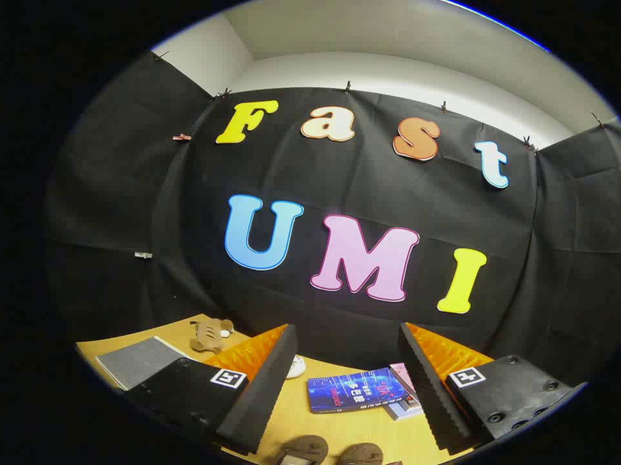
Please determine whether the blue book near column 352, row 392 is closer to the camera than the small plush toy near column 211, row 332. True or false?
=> True.
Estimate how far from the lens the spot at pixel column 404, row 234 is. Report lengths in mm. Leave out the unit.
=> 722
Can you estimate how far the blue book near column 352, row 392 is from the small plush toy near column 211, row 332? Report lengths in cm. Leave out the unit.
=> 53.5
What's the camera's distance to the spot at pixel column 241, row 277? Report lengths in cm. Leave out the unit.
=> 87.0
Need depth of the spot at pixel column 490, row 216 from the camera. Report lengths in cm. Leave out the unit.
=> 64.2
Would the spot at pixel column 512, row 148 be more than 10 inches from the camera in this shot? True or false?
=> True.
